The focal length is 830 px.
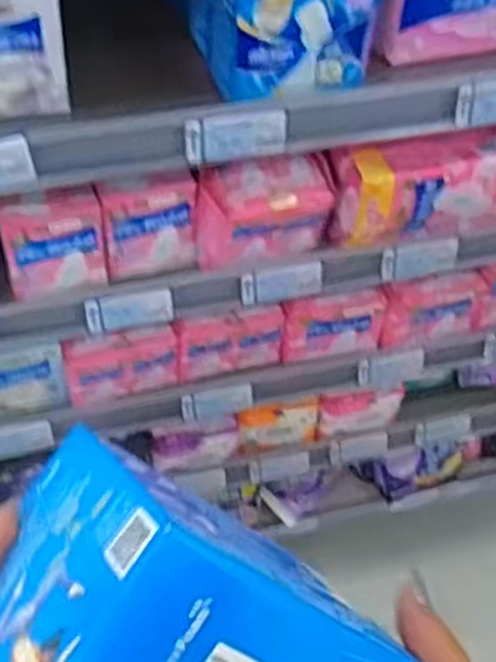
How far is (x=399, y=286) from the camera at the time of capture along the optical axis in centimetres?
106.4

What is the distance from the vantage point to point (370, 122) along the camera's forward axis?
0.806 metres

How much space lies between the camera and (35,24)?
0.697 meters

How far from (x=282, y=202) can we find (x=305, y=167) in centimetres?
4.6

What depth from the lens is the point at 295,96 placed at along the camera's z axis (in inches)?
30.24

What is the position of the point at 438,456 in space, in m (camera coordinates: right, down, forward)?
(0.337, 0.225, 1.473)

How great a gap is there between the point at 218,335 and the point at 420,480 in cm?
60.3

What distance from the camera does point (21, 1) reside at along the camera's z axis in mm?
684

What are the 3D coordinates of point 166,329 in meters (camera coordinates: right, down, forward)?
(-0.100, -0.001, 1.012)

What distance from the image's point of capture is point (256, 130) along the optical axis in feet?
2.517

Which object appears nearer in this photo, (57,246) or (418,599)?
(418,599)

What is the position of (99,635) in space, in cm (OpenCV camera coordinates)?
(-4.0, 8.1, 21.3)

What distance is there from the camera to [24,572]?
0.259 metres

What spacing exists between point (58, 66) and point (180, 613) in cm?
60.8

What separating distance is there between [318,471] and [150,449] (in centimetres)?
38.6

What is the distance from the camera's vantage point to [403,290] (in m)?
1.068

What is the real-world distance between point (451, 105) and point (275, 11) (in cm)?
21.1

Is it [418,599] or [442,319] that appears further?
[442,319]

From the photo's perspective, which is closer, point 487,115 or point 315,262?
point 487,115

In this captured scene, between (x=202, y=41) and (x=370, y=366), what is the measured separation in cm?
50.2

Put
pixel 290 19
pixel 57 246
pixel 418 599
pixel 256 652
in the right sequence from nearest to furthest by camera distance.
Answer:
pixel 256 652 → pixel 418 599 → pixel 290 19 → pixel 57 246

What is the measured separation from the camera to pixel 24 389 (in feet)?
3.245

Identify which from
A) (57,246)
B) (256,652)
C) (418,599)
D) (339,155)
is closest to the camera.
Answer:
(256,652)
